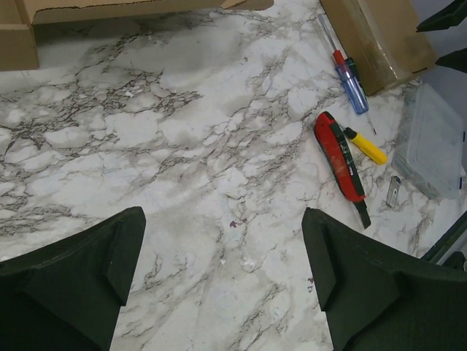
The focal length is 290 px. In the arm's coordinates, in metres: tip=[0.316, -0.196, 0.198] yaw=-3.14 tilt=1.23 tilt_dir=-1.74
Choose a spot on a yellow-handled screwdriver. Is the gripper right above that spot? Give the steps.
Yellow-handled screwdriver: at (366, 146)
Spot straight below the gripper: (153, 244)
Offset right in the image ~ 0.335 m
Offset up in the image ~ 0.174 m
Image right, in the arm's axes = (cos(yaw), sin(yaw)) = (cos(-3.14), sin(-3.14)) = (-1.000, -0.002)
Image up, in the arm's axes = (-sin(yaw), cos(yaw)) = (0.002, -1.000)
Move = offset right * image right + offset up * image up = 0.335 * (-1.000, -0.002) + 0.174 * (0.002, -1.000) = (-0.335, -0.175) m
Goal = tip + move = (0.316, -0.196) + (-0.335, -0.175) = (-0.019, -0.371) m
Length of the move = sqrt((-0.335)**2 + (-0.175)**2) = 0.378 m
Lined up (within 0.02 m)? 0.378 >= 0.02, so no
